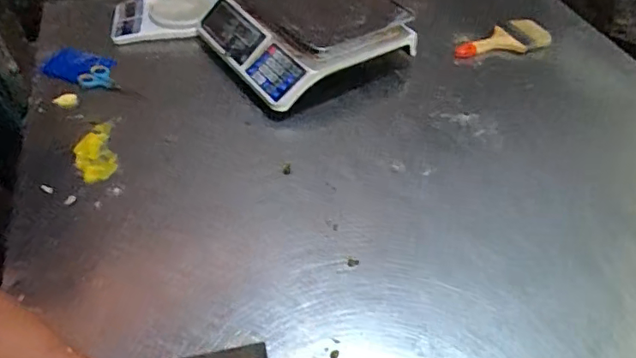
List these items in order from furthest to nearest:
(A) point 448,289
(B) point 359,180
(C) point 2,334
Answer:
(B) point 359,180 → (A) point 448,289 → (C) point 2,334

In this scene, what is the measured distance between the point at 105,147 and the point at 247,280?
36.6 cm

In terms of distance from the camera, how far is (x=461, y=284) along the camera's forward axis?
708 millimetres

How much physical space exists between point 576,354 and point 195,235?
1.733 feet

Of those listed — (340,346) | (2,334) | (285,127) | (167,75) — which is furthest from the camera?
(167,75)

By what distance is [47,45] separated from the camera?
1.070 m

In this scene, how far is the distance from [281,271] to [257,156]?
24.4 centimetres

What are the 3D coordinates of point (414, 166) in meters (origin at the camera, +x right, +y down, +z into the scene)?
(0.164, -0.021, 0.877)

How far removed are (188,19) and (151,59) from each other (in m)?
0.116

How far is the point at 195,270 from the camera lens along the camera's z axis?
0.712 m

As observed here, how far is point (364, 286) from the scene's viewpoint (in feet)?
2.276

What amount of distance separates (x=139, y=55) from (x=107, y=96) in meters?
0.160

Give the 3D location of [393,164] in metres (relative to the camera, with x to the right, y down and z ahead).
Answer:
(0.129, -0.026, 0.881)

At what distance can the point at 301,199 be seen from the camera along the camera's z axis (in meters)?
0.816

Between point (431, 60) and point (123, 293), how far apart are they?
0.754 meters

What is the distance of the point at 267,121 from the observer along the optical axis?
94.7 cm

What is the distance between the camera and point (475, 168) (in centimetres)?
87.1

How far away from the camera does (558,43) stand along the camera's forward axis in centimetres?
109.1

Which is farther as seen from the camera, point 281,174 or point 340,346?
point 281,174

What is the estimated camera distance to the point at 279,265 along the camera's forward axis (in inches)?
28.55

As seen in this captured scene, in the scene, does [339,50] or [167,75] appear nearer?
[339,50]

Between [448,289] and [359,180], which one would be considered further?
[359,180]

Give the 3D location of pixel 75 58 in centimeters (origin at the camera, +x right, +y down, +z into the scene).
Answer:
(-48.5, -24.0, 103.0)
